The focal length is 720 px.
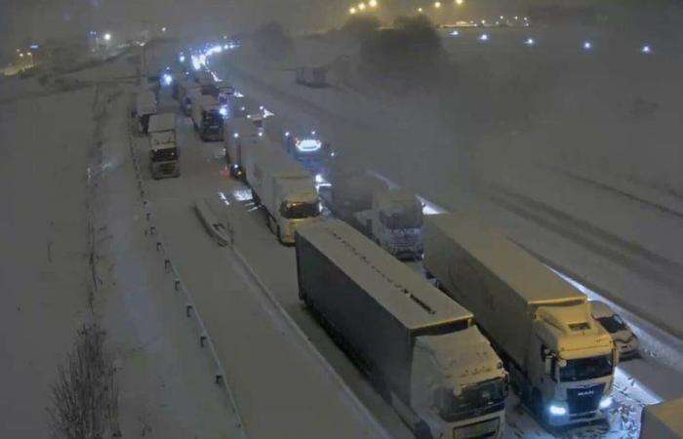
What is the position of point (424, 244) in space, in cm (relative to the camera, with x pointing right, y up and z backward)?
(252, -75, -2169)

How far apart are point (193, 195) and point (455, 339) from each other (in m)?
21.6

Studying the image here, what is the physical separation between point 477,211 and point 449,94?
2999cm

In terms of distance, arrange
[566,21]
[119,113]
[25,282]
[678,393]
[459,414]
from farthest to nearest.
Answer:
[566,21] > [119,113] > [25,282] > [678,393] > [459,414]

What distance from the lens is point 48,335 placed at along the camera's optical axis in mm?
20438

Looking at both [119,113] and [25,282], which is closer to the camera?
[25,282]

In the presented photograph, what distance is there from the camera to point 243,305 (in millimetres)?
20812

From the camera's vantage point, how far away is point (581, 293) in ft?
51.9

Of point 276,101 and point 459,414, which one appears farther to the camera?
point 276,101

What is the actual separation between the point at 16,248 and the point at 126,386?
15.9 m

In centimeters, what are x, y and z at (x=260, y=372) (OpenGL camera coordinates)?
(-191, -358, -1684)

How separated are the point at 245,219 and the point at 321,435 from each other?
16490 millimetres

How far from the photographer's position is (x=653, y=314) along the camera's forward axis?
68.1 ft

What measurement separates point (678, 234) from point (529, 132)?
19.8 m

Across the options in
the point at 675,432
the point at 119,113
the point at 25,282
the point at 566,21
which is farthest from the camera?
the point at 566,21

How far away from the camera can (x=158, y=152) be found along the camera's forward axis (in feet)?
118

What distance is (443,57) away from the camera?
214 ft

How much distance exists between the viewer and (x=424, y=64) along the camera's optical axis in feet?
211

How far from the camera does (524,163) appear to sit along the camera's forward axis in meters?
39.1

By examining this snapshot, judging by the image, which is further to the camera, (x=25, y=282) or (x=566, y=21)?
(x=566, y=21)

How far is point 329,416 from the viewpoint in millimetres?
14906

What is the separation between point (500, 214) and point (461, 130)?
60.2 feet

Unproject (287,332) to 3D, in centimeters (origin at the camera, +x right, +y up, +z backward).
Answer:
(-142, -296, -1886)
